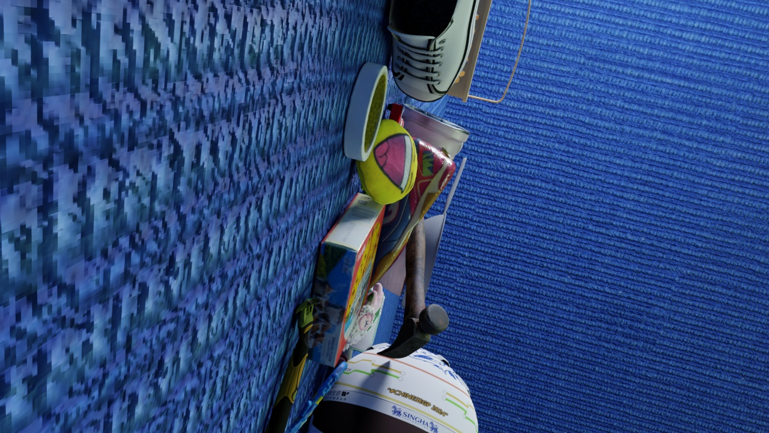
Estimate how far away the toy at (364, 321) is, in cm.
78.8
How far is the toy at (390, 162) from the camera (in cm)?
61.7
